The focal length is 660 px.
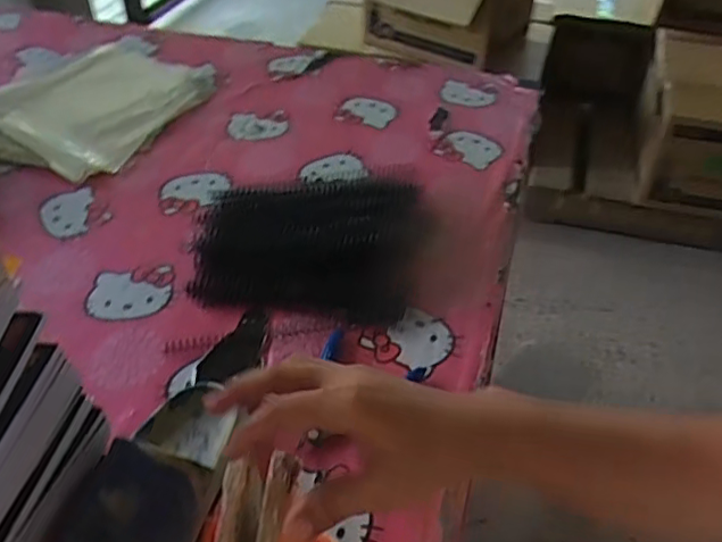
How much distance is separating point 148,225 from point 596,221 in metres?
1.637

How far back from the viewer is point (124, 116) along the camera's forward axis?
2.711 ft

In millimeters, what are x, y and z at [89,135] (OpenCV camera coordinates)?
(-335, -167, 809)

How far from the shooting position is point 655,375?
5.608ft

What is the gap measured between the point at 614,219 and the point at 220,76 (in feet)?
4.779

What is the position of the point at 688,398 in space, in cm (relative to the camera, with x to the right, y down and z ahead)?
(83.4, 32.4, 167.6)

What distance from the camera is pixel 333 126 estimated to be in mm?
850

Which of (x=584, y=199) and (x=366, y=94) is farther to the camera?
(x=584, y=199)

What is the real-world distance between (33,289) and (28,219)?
0.125 m

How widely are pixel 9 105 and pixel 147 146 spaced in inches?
6.77

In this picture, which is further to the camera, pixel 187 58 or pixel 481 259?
pixel 187 58

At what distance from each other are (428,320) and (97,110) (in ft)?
1.716

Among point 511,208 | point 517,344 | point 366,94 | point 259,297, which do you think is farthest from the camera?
point 517,344

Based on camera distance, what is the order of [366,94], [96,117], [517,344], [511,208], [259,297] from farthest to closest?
[517,344] → [366,94] → [96,117] → [511,208] → [259,297]

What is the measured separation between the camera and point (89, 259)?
2.165 feet

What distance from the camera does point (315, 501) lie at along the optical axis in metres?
0.318

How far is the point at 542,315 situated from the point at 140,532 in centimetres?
150.8

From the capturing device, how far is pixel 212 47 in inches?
39.80

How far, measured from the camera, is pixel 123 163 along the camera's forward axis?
773 mm

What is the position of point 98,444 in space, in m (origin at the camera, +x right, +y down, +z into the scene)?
(-0.188, 0.124, 0.463)

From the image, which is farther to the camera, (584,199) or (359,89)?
(584,199)

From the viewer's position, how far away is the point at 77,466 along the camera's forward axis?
0.449 m

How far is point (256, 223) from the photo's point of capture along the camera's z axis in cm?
64.7
